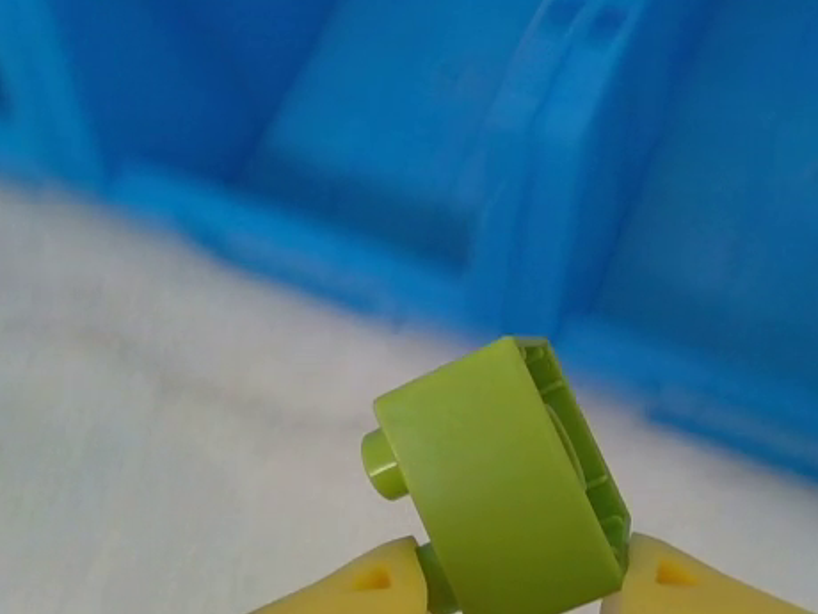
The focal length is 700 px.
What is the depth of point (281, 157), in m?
0.285
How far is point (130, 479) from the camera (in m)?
0.248
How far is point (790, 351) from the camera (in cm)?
24.0
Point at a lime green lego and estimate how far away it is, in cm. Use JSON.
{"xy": [489, 444], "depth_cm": 8.4}
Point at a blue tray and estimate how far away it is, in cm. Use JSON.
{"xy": [745, 145], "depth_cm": 26.8}
